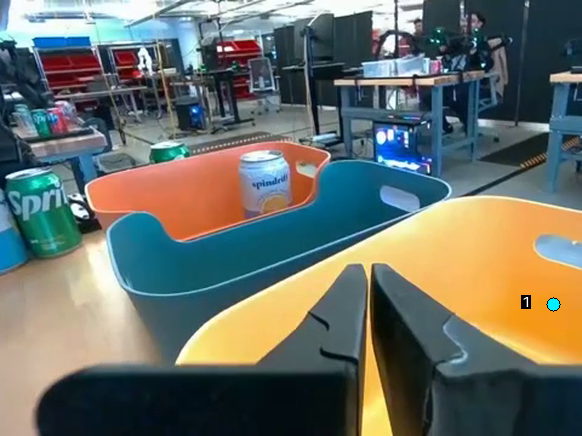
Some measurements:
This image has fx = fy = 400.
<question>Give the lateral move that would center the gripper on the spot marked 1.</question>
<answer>Best guess: 0.143 m to the right.</answer>
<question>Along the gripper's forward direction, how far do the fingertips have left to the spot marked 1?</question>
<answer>0.141 m ahead.</answer>
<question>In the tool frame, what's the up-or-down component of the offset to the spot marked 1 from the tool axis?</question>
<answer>Shift 0.098 m down to line up.</answer>
